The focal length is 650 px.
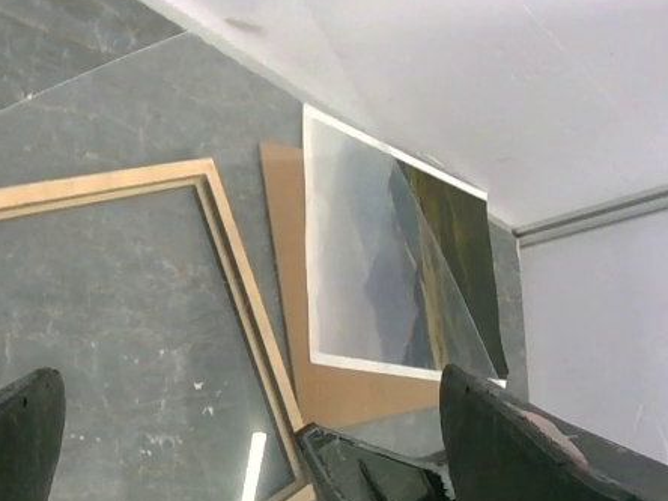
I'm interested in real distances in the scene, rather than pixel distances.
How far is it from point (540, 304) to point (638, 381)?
0.620 ft

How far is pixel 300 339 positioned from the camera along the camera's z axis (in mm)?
661

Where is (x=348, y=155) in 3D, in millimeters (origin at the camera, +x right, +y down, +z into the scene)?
(14, -113, 800)

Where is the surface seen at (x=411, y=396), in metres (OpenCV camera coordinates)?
(0.090, 0.174, 0.777)

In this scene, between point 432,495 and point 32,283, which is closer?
point 432,495

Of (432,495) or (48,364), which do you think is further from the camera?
(48,364)

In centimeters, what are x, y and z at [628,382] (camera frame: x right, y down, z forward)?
(40.8, 18.7, 95.2)

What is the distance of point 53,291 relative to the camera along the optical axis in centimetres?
47.7

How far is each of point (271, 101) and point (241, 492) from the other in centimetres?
41.2

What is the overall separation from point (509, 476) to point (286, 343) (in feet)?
1.791

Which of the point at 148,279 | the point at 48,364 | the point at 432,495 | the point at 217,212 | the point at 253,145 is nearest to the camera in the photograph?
the point at 432,495

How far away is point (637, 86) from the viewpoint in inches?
31.33

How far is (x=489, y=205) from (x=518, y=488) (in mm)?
983

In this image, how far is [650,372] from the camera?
3.075 feet

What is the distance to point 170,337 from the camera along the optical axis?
1.796 feet

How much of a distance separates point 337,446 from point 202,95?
421 mm

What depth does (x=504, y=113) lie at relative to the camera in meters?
0.842

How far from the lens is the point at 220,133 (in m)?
0.653

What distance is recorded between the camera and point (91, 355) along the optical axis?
48.7 centimetres

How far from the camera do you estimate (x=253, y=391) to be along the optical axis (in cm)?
60.1

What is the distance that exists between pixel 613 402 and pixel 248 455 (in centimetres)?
60.4

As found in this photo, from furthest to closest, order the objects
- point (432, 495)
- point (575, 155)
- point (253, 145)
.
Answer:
1. point (575, 155)
2. point (253, 145)
3. point (432, 495)

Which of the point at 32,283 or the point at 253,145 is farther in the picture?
the point at 253,145
